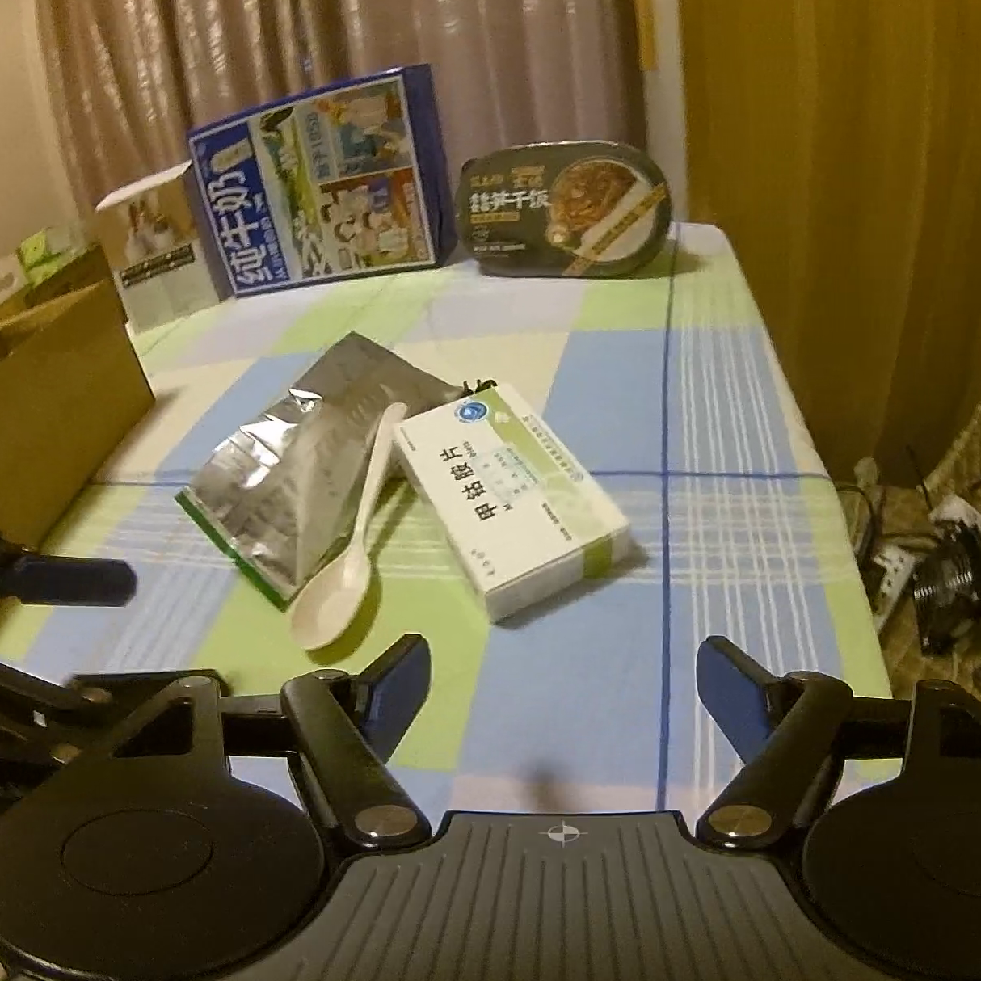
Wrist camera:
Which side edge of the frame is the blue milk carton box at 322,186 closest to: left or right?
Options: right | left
left

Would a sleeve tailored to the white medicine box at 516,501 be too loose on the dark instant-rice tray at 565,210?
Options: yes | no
no

